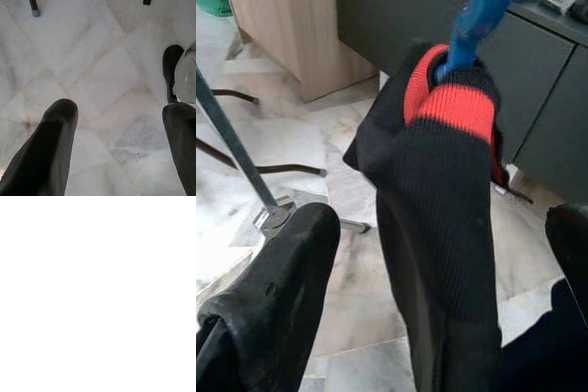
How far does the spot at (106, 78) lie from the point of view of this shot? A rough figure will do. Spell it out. sixty-two centimetres
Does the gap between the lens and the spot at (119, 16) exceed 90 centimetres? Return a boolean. false
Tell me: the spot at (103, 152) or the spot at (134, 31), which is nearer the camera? the spot at (134, 31)
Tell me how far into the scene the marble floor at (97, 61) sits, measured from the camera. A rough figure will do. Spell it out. sixty-two centimetres
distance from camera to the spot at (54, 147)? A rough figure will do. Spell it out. six centimetres
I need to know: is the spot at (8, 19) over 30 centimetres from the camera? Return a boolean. true
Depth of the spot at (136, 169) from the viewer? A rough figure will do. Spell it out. sixty-five centimetres
